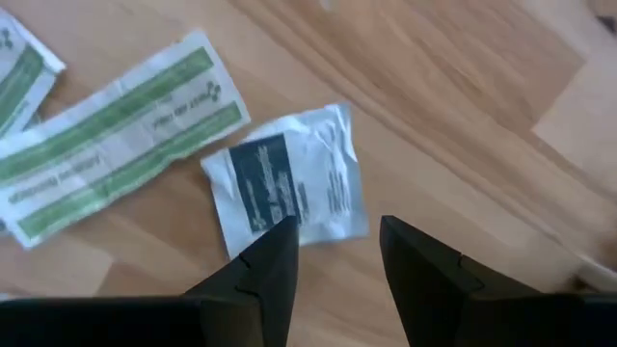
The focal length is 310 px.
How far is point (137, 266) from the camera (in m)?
0.12
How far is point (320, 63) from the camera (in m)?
0.11
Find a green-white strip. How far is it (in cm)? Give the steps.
Pixel: (117, 145)
Edge pixels: (88, 98), (138, 187)
Span in the image = √((138 - 88)² + (187 - 98)²) = 102 px
Real span ≈ 3.5 cm
Depth = focal length · real span / span in the image = 310 · 3.5 / 102 = 10.6 cm
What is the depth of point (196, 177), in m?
0.12
